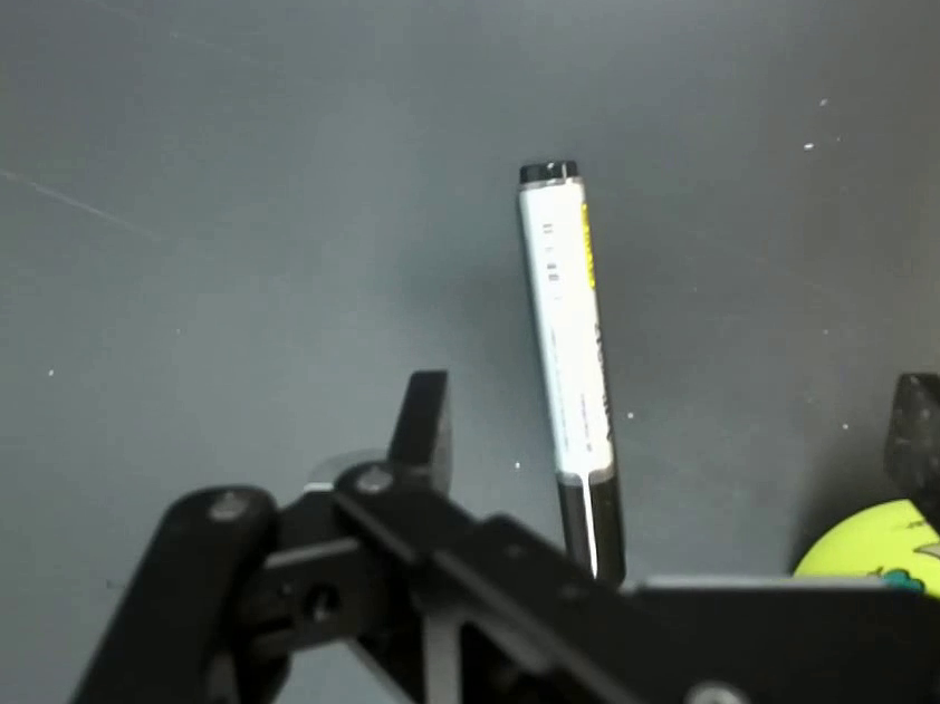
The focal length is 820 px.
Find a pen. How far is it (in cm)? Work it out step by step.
Position in the image: (549, 183)
Edge pixels: (543, 377), (604, 369)
Apparent size = sqrt((604 - 543)^2 + (377 - 369)^2) = 62 px
True size ≈ 1.8 cm
Depth = focal length * true size / apparent size = 820 * 1.8 / 62 = 23.8 cm
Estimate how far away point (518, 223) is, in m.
0.247
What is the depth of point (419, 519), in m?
0.105
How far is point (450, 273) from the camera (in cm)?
25.0
